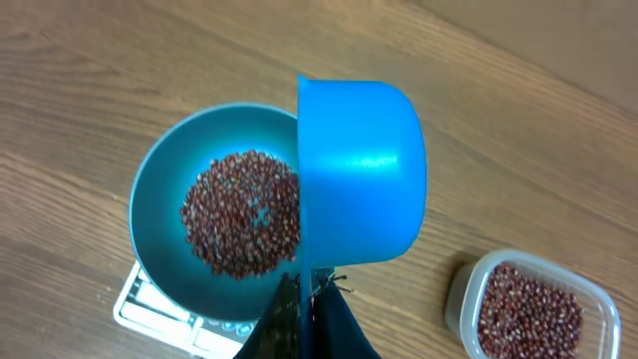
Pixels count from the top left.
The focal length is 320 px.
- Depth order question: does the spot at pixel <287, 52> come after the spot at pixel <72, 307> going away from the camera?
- Yep
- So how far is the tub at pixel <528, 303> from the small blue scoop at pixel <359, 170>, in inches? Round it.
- ~14in
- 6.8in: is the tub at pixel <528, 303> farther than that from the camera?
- Yep
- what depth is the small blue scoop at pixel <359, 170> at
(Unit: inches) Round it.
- It's about 3in away.
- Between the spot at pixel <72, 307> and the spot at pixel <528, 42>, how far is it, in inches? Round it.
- They're about 25in apart.
